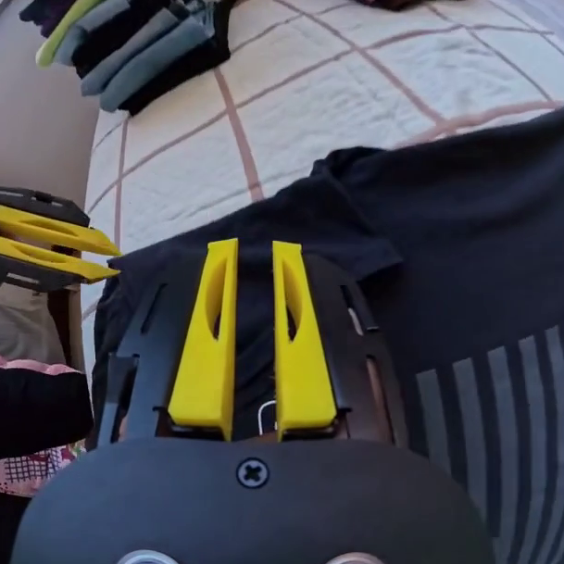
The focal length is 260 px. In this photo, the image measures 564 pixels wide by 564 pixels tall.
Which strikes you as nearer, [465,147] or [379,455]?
[379,455]

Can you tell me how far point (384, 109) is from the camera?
0.639ft

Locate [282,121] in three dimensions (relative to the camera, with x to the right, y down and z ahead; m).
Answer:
(0.002, -0.158, 0.227)

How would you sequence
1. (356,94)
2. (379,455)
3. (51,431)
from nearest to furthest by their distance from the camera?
(379,455)
(356,94)
(51,431)

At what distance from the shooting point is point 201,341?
75 mm

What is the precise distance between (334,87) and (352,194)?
0.450ft

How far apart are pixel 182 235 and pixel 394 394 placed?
0.211 metres

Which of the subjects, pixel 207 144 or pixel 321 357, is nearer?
pixel 321 357

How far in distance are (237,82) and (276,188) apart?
0.194 m

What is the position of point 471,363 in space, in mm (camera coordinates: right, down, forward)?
(122, 51, 136)

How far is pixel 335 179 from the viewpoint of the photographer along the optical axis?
7.29 inches

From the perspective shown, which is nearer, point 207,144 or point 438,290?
point 438,290

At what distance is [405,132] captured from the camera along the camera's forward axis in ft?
0.603

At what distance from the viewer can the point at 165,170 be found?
0.860ft

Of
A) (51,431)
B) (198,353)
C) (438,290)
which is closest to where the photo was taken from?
(198,353)

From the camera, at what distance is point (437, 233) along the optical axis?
0.160 meters

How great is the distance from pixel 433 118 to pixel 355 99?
7.6 centimetres

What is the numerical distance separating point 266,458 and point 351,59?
0.346 m

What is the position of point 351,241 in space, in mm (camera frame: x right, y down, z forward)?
(50, -29, 179)

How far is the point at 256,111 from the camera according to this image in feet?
0.798

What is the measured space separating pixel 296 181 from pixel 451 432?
0.208 metres

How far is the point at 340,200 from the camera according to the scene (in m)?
0.178

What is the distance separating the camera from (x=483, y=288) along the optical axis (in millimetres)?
143
